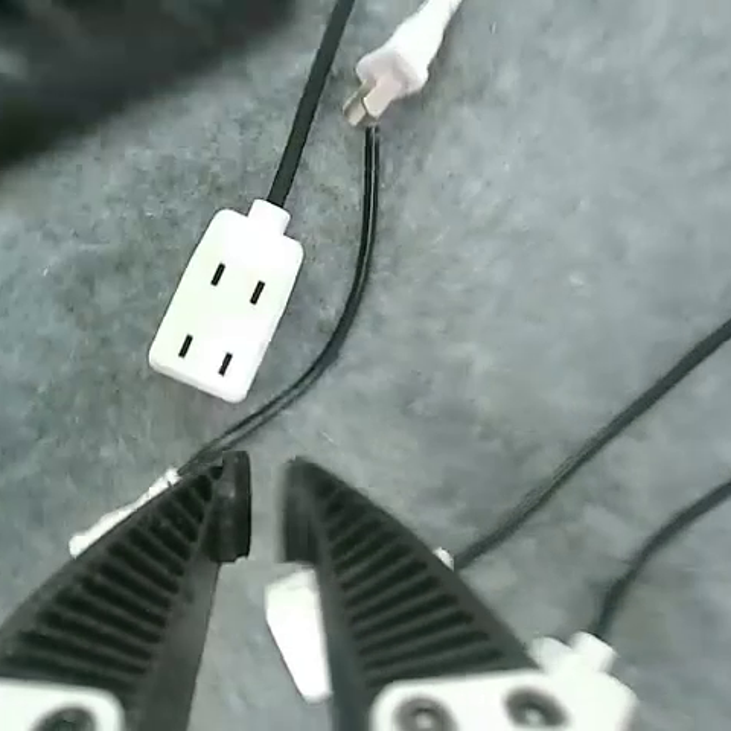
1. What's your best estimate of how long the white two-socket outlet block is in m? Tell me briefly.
Approximately 0.057 metres.
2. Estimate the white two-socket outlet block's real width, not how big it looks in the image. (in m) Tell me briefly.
0.030 metres or so.
